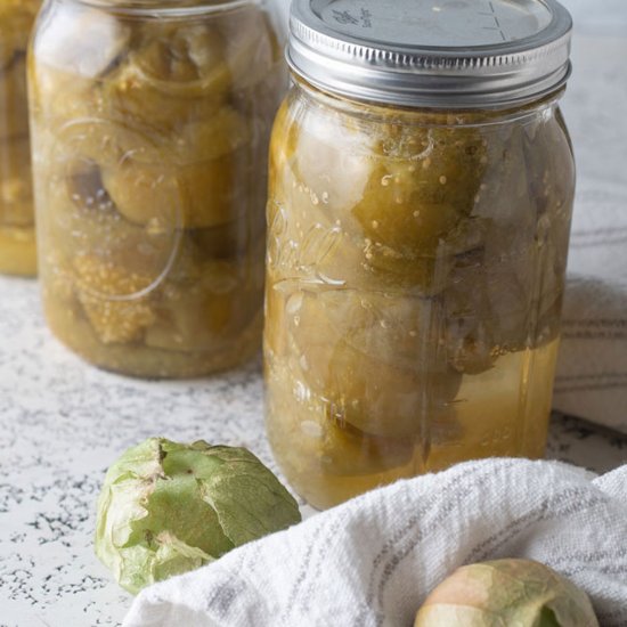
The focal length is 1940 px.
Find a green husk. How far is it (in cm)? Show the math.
Location: (185, 509)
Opposite edges: (96, 531), (281, 483)
Apparent size = √((281 − 96)² + (531 − 483)²) = 191 px
True size ≈ 6.0 cm
Distance from the camera = focal length × true size / apparent size = 1940 × 6.0 / 191 = 60.9 cm
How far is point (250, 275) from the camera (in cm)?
73.7
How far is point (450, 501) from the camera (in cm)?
58.8
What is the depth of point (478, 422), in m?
0.640
